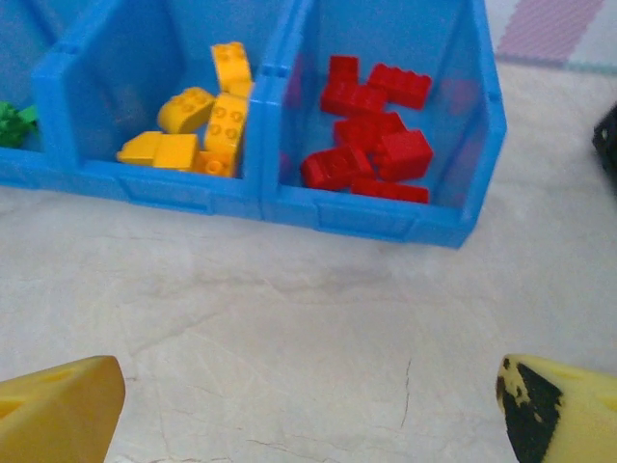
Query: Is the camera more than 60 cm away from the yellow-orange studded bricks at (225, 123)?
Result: Nope
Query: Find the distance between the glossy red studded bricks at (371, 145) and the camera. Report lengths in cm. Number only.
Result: 34.4
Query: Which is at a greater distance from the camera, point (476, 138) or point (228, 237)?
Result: point (228, 237)
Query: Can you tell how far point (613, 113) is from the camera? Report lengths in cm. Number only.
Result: 33.8
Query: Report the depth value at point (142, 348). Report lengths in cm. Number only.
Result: 26.9
